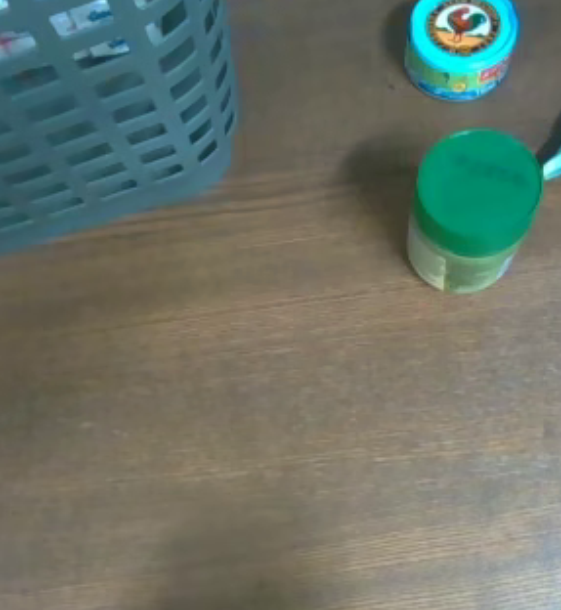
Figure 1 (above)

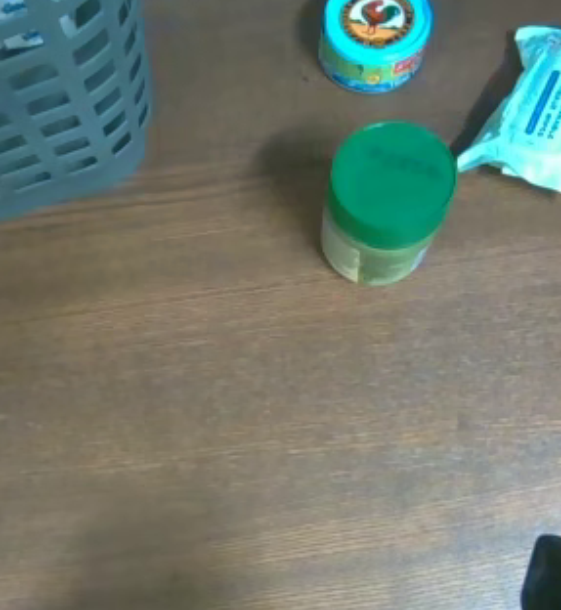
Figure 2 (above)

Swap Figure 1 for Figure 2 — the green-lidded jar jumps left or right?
left
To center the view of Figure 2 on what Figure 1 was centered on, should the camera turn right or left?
left
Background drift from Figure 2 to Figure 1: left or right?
right
